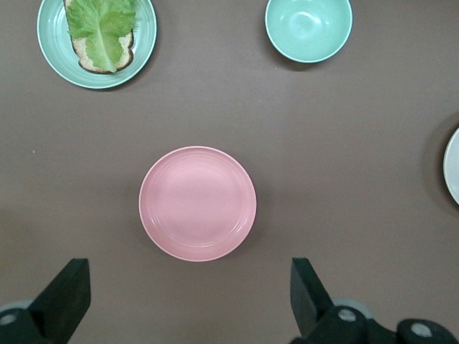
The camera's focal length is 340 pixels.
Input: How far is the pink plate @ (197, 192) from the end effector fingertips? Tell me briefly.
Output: Around 43.0 cm to the pink plate.
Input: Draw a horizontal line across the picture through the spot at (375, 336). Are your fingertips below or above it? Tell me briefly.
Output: The fingertips appear above the spot at (375, 336) in the picture.
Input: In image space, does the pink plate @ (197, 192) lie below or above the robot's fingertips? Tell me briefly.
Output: The pink plate @ (197, 192) appears above the robot's fingertips in the image.
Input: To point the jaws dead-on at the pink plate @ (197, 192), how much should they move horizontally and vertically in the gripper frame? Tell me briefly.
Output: Shift 1.7 cm left and 7.2 cm down.
